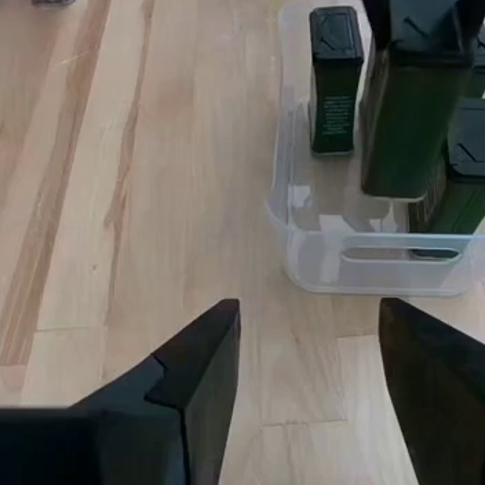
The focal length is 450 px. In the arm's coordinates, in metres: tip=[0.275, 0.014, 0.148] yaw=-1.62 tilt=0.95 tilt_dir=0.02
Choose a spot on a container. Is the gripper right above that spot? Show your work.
Container: pixel (352, 251)
Spot straight below the gripper: (315, 432)
Error right in the picture ≈ 0.025 m
Error up in the picture ≈ 0.083 m
Picture right, in the arm's axes = (cos(yaw), sin(yaw)) = (cos(-1.62), sin(-1.62)) = (-0.049, -0.999)
Picture up, in the arm's axes = (-sin(yaw), cos(yaw)) = (0.999, -0.049)
Move = error right × picture right + error up × picture up = 0.025 × (-0.049, -0.999) + 0.083 × (0.999, -0.049) = (0.082, -0.029) m
New position = tip + move = (0.275, 0.014) + (0.082, -0.029) = (0.357, -0.015) m
Length of the move = √(0.082² + (-0.029)²) = 0.087 m
Lined up (within 0.02 m)? 0.087 ≥ 0.02, so no
